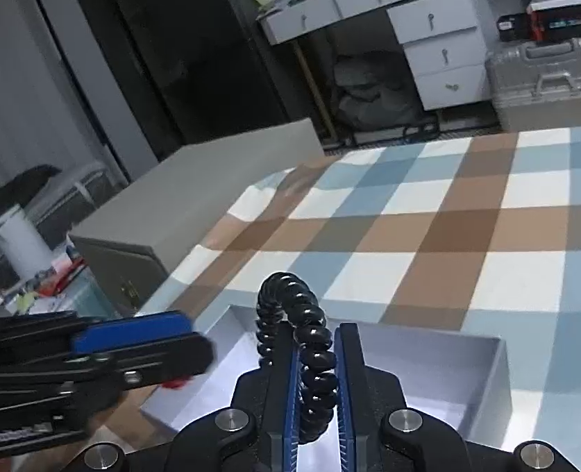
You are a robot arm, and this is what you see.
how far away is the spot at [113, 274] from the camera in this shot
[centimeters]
69.6 cm, roughly.
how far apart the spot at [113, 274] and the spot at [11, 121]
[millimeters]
Best guess: 2958 mm.
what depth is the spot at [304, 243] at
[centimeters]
That's 44.7 cm.
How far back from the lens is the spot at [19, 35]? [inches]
About 105.1 in from the camera.
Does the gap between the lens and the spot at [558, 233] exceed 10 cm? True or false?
True.
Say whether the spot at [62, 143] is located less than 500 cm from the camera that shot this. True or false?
True.
